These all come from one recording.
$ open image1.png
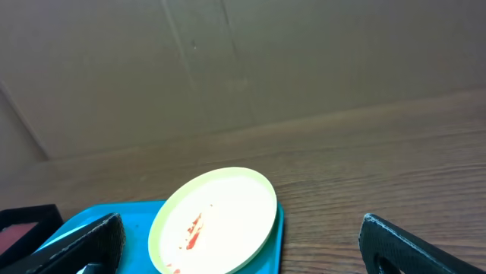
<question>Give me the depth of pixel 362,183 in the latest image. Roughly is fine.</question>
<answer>0.36 m</answer>
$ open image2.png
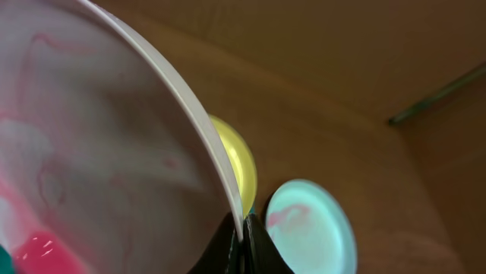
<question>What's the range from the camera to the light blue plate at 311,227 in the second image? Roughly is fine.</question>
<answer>0.42 m</answer>
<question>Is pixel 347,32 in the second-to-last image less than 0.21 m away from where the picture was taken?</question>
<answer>Nope</answer>
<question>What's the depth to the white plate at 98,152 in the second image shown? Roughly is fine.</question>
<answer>0.13 m</answer>
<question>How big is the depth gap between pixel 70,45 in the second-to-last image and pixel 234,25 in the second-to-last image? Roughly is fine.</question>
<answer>0.12 m</answer>
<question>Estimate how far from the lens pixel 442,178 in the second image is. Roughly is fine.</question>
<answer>0.66 m</answer>
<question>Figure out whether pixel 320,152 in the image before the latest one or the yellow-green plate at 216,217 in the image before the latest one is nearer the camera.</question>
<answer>The yellow-green plate at 216,217 in the image before the latest one</answer>
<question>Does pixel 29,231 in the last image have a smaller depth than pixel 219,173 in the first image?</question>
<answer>Yep</answer>
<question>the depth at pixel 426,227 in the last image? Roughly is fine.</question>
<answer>0.60 m</answer>
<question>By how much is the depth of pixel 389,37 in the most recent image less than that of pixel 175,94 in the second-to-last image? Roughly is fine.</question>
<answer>0.12 m</answer>
